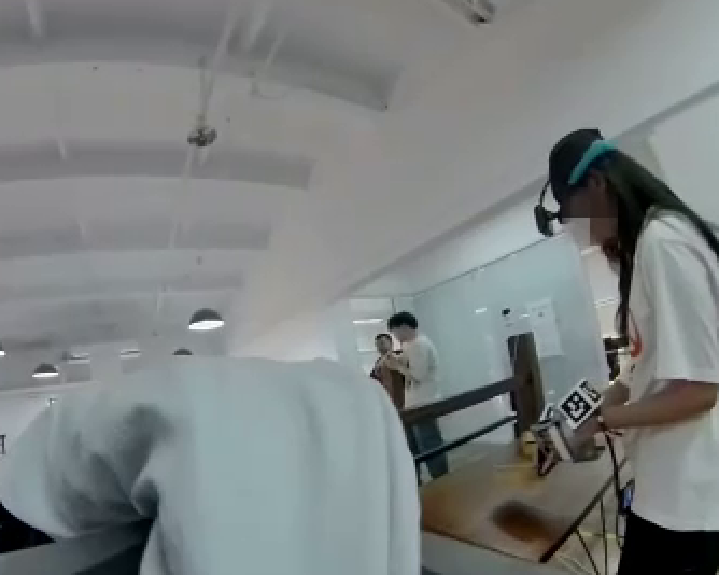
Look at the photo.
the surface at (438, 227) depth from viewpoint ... 9.2 feet
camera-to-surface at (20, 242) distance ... 9.4 feet
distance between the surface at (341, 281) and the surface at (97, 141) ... 9.8 feet
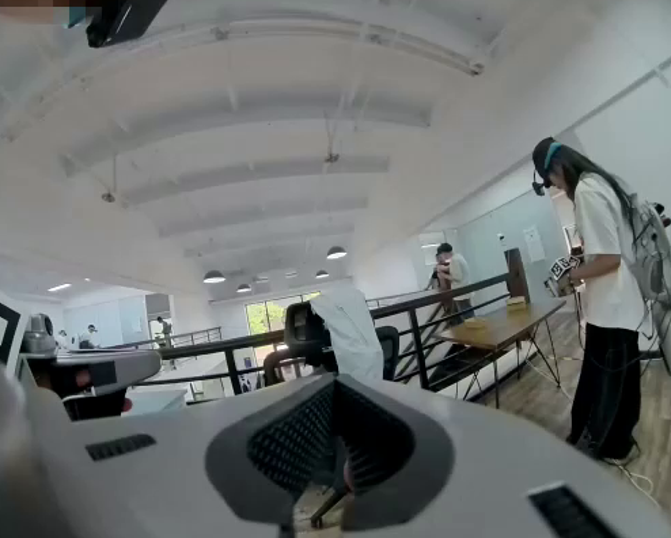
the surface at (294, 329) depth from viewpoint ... 2.4 feet
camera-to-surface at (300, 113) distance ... 8.0 feet
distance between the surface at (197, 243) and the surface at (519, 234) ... 25.2 feet
